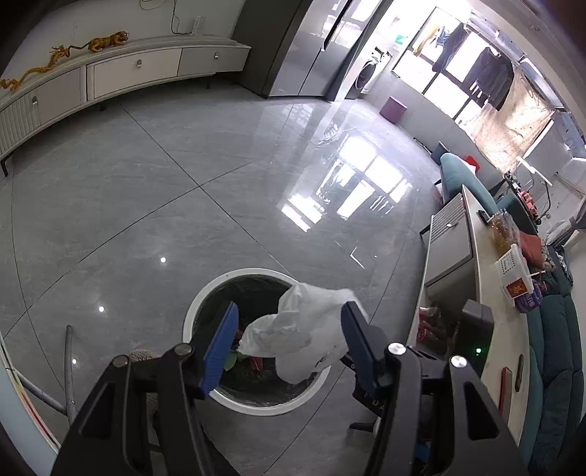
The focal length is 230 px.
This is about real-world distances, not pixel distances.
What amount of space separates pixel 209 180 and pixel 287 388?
770 millimetres

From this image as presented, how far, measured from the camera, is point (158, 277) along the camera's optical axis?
56.3 centimetres

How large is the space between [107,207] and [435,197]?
235.6 centimetres

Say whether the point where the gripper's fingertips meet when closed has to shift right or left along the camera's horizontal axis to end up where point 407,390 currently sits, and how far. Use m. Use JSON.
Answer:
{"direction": "right", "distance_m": 0.040}

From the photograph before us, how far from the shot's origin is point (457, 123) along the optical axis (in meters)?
2.33

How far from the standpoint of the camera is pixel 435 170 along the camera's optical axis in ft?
7.85

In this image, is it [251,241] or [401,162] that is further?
[401,162]

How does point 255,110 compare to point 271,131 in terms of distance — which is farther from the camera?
point 255,110

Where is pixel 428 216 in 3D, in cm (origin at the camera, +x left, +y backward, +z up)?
(-104.6, -146.0, 23.1)

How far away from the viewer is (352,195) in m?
1.14

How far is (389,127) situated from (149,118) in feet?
9.28

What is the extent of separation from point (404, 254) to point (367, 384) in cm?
114.1

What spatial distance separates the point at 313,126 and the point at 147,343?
1620 millimetres

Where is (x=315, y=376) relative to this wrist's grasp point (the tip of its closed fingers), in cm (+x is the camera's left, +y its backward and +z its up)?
(-4.4, -20.2, -18.4)

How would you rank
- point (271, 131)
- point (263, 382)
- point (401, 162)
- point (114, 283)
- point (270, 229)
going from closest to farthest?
point (263, 382) < point (114, 283) < point (270, 229) < point (271, 131) < point (401, 162)

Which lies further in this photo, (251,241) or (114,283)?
(251,241)

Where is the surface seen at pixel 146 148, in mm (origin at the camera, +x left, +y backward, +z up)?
(646, -792, 443)

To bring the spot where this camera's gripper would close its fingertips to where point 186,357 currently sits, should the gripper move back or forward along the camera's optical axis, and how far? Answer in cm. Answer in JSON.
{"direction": "back", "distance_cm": 5.4}

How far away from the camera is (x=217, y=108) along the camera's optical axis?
3.831 ft

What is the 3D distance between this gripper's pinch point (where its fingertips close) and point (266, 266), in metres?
0.60

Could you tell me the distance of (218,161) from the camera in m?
0.91

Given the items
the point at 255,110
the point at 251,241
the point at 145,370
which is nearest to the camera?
the point at 145,370

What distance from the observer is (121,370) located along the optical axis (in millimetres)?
60

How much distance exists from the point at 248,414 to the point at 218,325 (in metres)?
0.26

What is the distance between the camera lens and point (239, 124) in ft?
3.73

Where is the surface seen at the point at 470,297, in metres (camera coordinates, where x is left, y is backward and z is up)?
(-0.633, -0.588, -0.177)

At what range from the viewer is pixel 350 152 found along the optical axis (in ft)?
4.78
